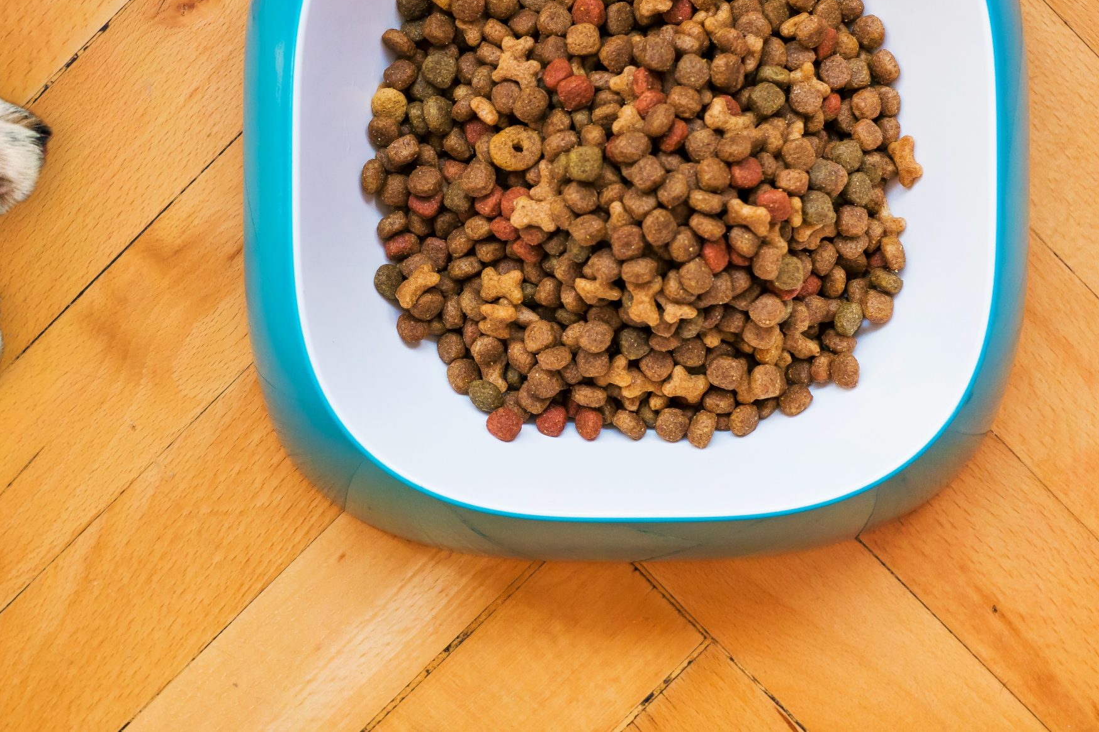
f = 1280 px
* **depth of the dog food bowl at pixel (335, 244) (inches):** 14.0
